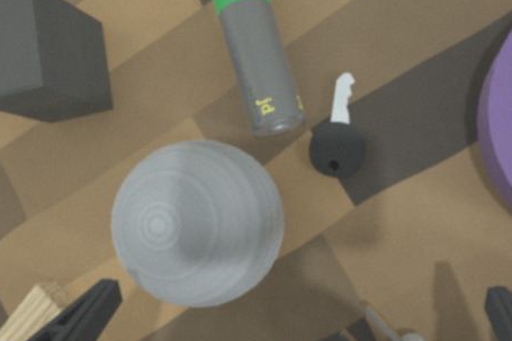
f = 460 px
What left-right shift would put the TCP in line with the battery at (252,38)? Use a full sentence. Centering the tool tip on the battery at (252,38) calls for a sideways translation of 2.2 centimetres left.
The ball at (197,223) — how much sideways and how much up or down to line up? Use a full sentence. To point right at the ball at (197,223), I need to shift 3.0 centimetres left and 1.2 centimetres up.
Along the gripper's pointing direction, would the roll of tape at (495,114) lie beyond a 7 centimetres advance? no
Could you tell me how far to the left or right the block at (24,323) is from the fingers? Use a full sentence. Measured sideways from the fingers, the position of the block at (24,323) is 12.0 centimetres left.
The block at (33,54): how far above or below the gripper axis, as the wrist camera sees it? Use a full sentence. Seen from the wrist camera, the block at (33,54) sits off the gripper axis vertically, at 5.1 centimetres up.
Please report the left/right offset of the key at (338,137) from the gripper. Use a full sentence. Lining my fingers up with the key at (338,137) takes a sideways move of 1.0 centimetres right.
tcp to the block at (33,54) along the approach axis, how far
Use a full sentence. Looking down the gripper's axis, the fingertips are behind the block at (33,54) by 6.3 centimetres.
